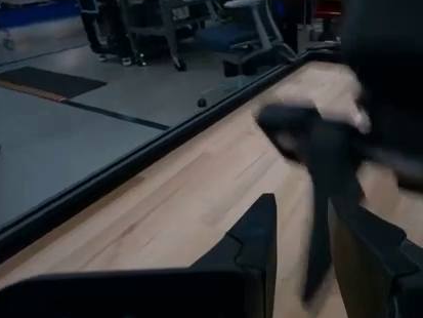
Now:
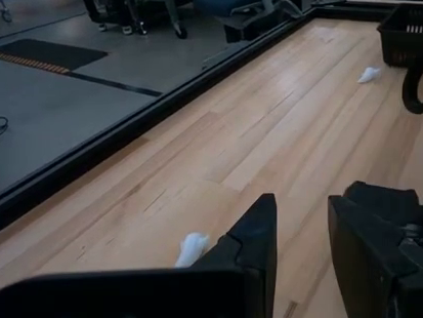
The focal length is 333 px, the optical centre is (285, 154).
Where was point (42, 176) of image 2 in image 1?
[37, 215]
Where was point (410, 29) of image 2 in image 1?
hidden
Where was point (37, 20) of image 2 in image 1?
[39, 49]
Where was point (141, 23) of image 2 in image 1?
[141, 55]
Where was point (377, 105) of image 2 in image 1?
hidden
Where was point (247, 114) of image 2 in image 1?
[242, 155]
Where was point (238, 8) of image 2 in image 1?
[236, 45]
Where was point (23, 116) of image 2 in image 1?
[16, 143]
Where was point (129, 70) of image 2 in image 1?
[126, 100]
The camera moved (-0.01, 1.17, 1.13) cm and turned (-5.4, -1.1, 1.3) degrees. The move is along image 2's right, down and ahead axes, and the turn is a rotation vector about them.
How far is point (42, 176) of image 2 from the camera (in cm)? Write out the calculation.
Match in image 1: (37, 215)
Lens distortion: small
Corrected for the turn = (37, 215) rotated by (5.4, 1.1, -1.3) degrees = (51, 188)
Parallax in y = 188 − 176 = 12 px
Pixels from centre = 188 − 154 = 34 px
Depth = (focal length × move down − pixels from centre × move ahead) / parallax = (333 × 1.17 − 34 × 1.13) / 12 = (389.61 − 38.42) / 12 = 351.19 / 12 = 29.3 cm
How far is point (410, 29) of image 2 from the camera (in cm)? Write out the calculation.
Match in image 1: hidden, so can't triangulate
Depth by eye ≈ 55.1 cm
